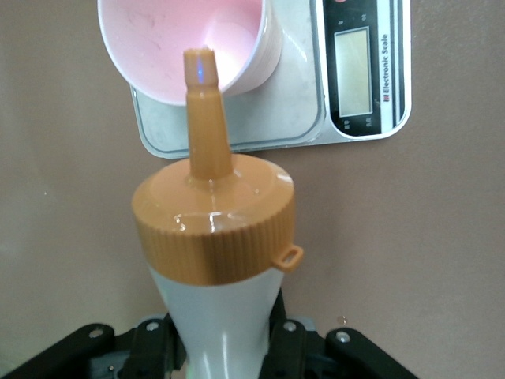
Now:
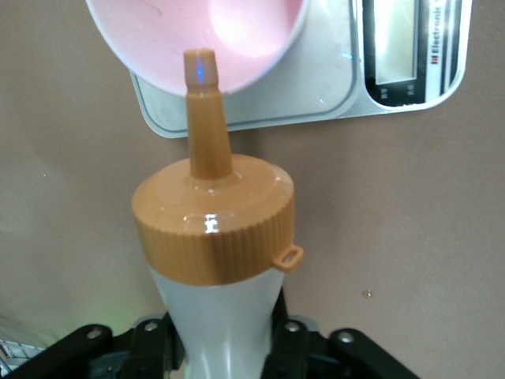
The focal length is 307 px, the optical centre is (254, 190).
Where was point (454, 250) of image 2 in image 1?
[419, 274]
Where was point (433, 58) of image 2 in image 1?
[385, 96]
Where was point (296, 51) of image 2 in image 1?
[270, 85]
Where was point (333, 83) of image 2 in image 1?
[302, 113]
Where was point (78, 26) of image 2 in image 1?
[94, 63]
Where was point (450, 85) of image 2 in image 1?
[400, 119]
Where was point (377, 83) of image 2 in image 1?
[340, 115]
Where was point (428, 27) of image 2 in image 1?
[379, 72]
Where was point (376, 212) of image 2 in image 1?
[347, 235]
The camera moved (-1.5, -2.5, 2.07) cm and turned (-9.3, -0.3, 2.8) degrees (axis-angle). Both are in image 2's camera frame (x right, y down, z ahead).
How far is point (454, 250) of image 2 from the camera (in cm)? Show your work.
Match in image 1: (419, 274)
Lens distortion: small
Corrected for the turn = (419, 274) rotated by (9.3, 0.3, -2.8) degrees = (419, 215)
Parallax in x = 419 - 454 = -35 px
Pixels from centre = 419 - 254 = 165 px
Depth = (focal length * move right - pixels from centre * move ahead) / parallax = (307 * (-1.5) - 165 * 2.07) / (-35) = (-460.5 - 341.55) / (-35) = -802.05 / (-35) = 22.9 cm
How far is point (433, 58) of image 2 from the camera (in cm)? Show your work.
Match in image 1: (385, 96)
Lens distortion: small
Corrected for the turn = (385, 96) rotated by (9.3, 0.3, -2.8) degrees = (390, 31)
Parallax in x = 390 - 433 = -43 px
Pixels from centre = 390 - 254 = 136 px
Depth = (focal length * move right - pixels from centre * move ahead) / parallax = (307 * (-1.5) - 136 * 2.07) / (-43) = (-460.5 - 281.52) / (-43) = -742.02 / (-43) = 17.3 cm
